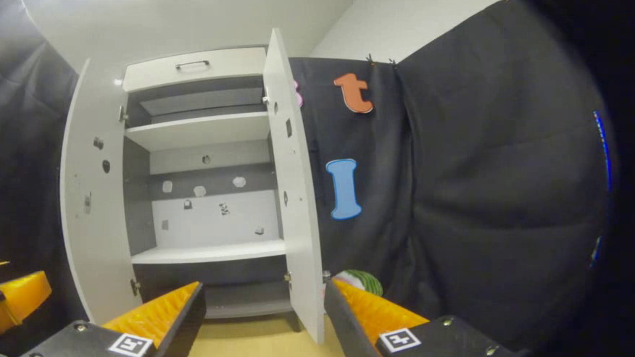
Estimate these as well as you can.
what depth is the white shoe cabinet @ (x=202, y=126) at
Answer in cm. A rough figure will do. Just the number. 63
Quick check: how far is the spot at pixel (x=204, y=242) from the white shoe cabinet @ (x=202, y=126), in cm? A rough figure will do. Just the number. 48
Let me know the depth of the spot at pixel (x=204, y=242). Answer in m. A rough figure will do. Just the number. 0.75
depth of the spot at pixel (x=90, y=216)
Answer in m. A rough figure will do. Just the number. 0.31
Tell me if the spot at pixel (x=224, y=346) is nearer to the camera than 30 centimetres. nope
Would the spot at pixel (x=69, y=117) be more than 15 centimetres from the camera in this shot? yep
